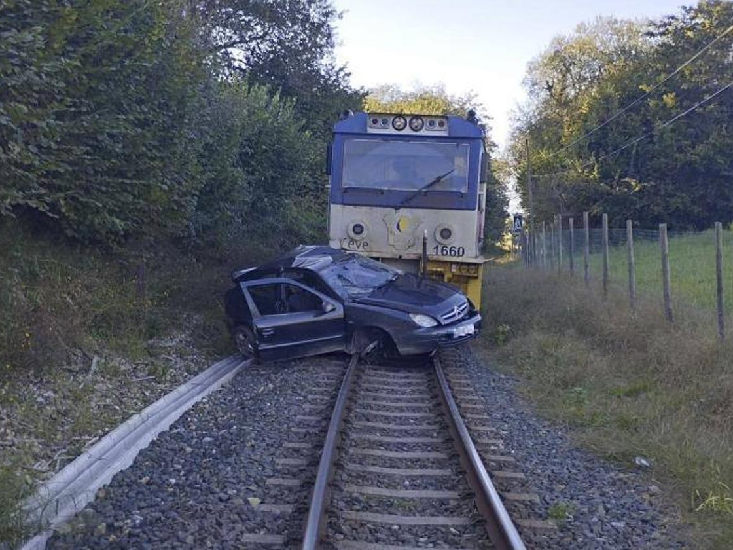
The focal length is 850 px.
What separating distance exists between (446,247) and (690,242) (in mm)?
9988

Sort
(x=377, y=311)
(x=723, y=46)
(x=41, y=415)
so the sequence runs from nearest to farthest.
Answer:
(x=41, y=415), (x=377, y=311), (x=723, y=46)

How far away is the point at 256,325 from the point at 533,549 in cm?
675

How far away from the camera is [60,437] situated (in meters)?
7.13

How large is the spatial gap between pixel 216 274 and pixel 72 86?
6827 mm

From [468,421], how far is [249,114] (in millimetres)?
11560

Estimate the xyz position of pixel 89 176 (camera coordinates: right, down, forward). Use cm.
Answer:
(-327, -116, 1009)

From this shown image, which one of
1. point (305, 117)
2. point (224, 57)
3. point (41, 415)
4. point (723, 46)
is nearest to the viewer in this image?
point (41, 415)

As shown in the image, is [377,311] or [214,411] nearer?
[214,411]

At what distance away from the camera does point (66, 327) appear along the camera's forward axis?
30.4ft

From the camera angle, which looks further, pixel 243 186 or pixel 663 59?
pixel 663 59

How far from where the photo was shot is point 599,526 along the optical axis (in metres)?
5.44

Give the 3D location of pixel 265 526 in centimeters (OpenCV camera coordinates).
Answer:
(-64, 158, 538)

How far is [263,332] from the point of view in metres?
11.2

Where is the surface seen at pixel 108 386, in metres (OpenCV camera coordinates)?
(-2.68, 1.16, 8.91)

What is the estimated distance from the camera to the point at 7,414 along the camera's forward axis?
23.7 feet

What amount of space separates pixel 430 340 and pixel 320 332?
1.49 metres

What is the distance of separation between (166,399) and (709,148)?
35.7 m

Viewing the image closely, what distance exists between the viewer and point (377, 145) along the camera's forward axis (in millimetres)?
13851

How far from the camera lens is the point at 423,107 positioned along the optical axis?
5430 cm

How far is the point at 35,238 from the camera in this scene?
10.5 m

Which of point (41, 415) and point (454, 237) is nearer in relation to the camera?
point (41, 415)

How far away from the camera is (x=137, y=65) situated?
34.1 feet
